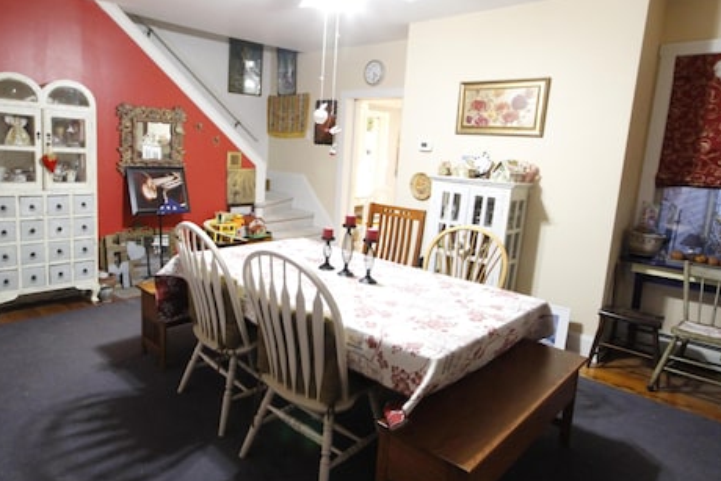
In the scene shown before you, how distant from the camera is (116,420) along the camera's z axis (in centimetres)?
210

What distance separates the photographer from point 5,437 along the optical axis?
1904mm

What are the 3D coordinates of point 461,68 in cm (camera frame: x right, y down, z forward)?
(80, -139, 361)

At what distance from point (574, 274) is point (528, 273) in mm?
307

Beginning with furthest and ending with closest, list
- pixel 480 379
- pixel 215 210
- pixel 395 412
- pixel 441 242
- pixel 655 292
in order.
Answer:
pixel 215 210 → pixel 655 292 → pixel 441 242 → pixel 480 379 → pixel 395 412

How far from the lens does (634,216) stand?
3.45m

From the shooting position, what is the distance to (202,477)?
1824 mm

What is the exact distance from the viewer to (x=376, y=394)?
1933 millimetres

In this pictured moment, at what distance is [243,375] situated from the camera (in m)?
2.65

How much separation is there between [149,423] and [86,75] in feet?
9.51

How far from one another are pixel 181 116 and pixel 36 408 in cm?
281

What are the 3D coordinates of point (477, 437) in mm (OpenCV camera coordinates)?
(357, 612, 1508)

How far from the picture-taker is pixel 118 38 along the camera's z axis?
11.6 feet

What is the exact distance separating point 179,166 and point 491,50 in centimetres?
292

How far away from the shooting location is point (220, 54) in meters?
4.98

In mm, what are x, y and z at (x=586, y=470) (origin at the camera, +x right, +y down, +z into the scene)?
(967, 988, 2146)

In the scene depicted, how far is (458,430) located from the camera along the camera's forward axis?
5.06 ft

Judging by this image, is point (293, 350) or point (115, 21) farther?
point (115, 21)

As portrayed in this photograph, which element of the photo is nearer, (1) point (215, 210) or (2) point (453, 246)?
(2) point (453, 246)

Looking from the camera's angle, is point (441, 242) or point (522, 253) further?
point (522, 253)

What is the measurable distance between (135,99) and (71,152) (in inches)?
32.8

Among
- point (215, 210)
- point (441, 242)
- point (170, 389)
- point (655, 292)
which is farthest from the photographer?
point (215, 210)

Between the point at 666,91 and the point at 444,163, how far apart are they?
1.54 meters
